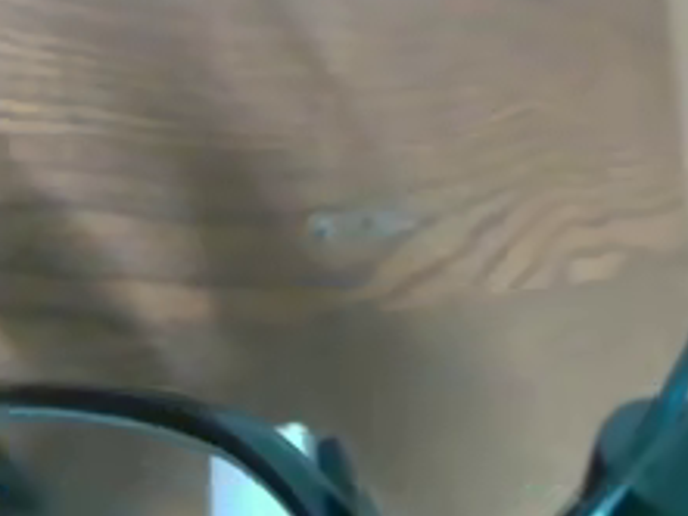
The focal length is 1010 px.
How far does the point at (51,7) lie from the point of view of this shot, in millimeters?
Roughly 377 millimeters.
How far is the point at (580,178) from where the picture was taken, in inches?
The camera is 28.7 inches from the point at (580,178).
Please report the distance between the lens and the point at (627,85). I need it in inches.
Around 32.4 inches.
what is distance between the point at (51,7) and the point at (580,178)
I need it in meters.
About 0.448 meters, straight-line.
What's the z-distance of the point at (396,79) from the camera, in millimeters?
The camera is 554 millimeters from the point at (396,79).
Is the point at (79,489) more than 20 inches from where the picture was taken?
no
